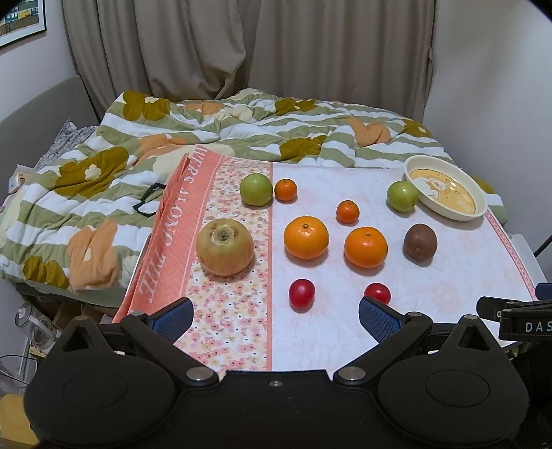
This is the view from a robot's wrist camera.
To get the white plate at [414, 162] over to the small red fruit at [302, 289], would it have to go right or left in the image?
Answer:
Left
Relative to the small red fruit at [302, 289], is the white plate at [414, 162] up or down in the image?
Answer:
Up
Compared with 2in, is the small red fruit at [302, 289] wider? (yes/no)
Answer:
No
